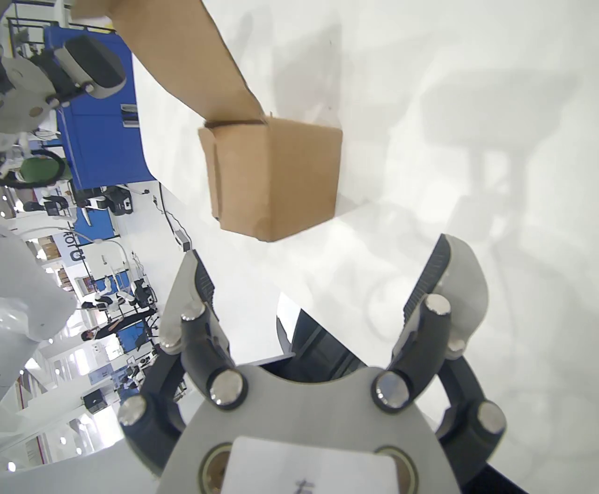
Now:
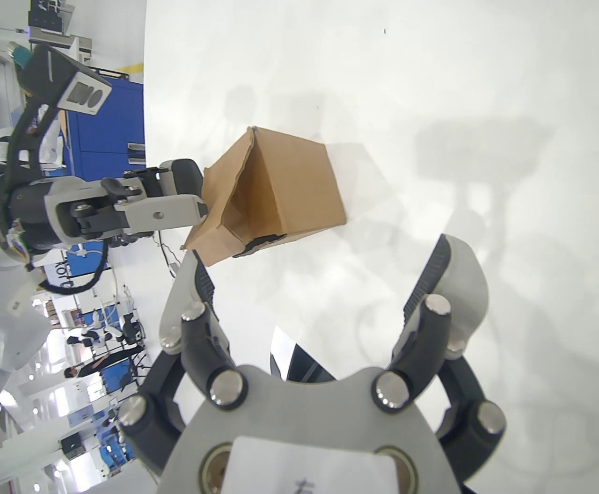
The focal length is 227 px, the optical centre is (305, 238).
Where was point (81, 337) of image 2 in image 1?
[95, 302]
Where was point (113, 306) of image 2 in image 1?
[124, 272]
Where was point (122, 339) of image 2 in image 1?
[135, 303]
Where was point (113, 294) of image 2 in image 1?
[123, 261]
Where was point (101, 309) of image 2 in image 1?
[112, 276]
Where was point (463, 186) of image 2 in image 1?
[503, 145]
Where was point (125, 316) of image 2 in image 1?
[136, 282]
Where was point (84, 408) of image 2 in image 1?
[104, 367]
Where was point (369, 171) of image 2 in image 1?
[389, 127]
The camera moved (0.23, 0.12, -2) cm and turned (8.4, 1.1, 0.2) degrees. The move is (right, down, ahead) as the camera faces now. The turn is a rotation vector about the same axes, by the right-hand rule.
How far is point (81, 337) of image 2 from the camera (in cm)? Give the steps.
Same point in image 1: (95, 302)
Lens distortion: too large to triangulate
Depth ≈ 375.8 cm
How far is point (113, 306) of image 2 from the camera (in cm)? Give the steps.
Same point in image 1: (124, 272)
Lens distortion: too large to triangulate
Depth ≈ 398.9 cm
